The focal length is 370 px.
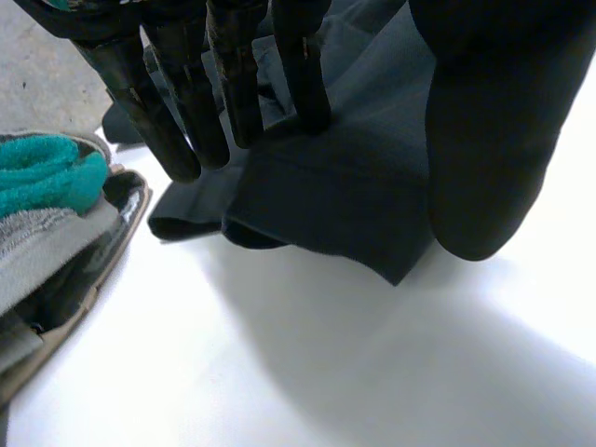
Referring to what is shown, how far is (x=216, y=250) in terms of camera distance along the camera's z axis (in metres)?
0.211

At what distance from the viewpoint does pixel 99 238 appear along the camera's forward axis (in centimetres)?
24.0

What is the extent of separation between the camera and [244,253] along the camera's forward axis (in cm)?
20.1

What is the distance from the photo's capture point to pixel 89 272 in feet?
0.751

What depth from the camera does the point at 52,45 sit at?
0.505 metres

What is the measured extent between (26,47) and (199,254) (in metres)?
0.489

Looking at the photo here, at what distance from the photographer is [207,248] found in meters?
0.215

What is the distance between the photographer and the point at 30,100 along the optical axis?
512 millimetres

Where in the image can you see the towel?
[37,178]

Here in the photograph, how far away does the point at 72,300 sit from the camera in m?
0.220

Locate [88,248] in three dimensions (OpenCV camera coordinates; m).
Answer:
(-0.137, 0.014, 0.236)

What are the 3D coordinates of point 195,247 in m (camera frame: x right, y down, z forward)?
(-0.062, 0.012, 0.220)
